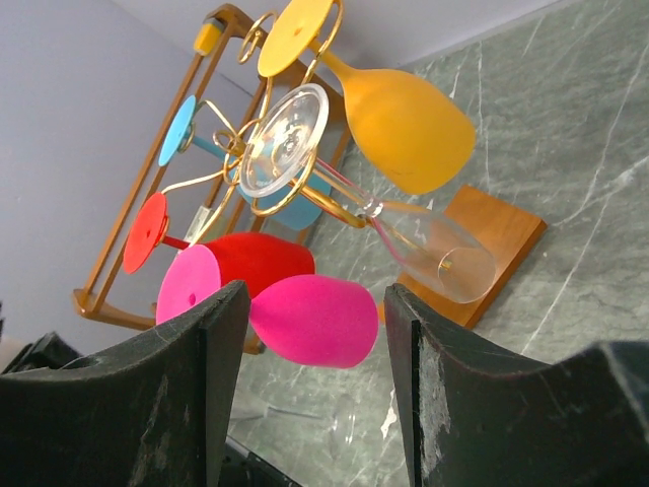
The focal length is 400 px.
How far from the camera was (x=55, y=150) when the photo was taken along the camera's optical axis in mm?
710

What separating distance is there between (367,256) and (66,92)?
2.047ft

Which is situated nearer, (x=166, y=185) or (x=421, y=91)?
(x=421, y=91)

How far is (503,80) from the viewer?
56.2cm

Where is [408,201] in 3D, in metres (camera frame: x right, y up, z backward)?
(0.116, 0.060, -0.607)

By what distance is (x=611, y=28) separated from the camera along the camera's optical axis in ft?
1.560

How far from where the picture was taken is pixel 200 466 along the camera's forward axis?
0.096 meters

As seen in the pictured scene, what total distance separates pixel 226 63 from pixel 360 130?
27.80 inches

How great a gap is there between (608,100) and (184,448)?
54.0cm

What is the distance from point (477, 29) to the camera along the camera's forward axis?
636mm

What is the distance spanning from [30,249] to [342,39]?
0.672 meters

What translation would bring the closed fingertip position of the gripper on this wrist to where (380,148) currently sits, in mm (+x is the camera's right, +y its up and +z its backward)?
(40, 87, -156)

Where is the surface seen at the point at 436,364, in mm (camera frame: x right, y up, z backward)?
(20, -24, -78)

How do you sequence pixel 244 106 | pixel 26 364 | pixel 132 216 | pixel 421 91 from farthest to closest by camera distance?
pixel 244 106, pixel 132 216, pixel 26 364, pixel 421 91

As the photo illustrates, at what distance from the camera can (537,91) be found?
0.517 m

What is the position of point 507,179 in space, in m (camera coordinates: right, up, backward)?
(0.222, 0.078, -0.502)

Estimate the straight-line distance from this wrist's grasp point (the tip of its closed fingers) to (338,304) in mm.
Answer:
186

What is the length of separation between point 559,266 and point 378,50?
52.8cm

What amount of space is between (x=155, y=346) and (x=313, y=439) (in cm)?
54.8

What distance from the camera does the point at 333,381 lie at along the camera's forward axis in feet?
1.914

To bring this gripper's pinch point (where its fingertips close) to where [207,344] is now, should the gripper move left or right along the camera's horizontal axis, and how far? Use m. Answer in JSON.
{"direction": "left", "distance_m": 0.029}

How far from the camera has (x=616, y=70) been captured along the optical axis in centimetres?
45.4

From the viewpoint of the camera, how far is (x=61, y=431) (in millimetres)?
52

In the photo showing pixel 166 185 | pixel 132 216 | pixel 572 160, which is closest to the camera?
pixel 572 160

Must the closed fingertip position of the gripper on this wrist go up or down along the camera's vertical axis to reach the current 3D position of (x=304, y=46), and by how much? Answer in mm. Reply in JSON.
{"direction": "up", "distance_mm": 132}

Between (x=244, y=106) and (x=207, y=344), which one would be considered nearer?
(x=207, y=344)

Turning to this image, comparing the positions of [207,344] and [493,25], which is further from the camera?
[493,25]
